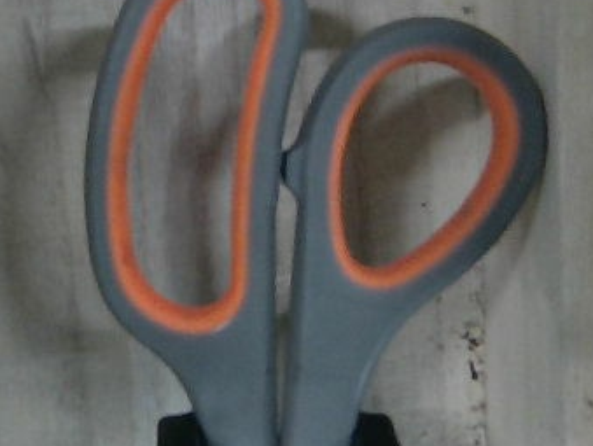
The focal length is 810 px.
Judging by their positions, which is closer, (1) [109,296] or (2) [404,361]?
(1) [109,296]

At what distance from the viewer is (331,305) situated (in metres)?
0.144

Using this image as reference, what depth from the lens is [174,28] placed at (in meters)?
0.165

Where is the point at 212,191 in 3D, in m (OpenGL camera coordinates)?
(-0.018, 0.007, -0.172)

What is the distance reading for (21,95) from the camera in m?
0.164

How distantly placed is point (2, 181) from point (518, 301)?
0.107m

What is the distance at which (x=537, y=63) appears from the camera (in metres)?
0.149

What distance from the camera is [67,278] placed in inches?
6.73

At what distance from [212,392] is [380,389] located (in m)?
0.051

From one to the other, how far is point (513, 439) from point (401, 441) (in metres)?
0.024

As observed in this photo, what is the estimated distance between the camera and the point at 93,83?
0.541 ft

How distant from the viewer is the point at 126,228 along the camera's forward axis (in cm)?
14.6

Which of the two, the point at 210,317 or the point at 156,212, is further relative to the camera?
the point at 156,212

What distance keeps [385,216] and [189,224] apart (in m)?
0.042

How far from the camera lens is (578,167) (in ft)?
0.463

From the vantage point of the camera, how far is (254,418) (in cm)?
14.6

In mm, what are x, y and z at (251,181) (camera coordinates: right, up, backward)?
(-8, 7, -140)

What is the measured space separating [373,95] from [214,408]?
7.2cm

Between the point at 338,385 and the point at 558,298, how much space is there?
0.041 m

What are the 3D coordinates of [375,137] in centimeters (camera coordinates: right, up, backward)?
(1.7, 1.8, -17.4)
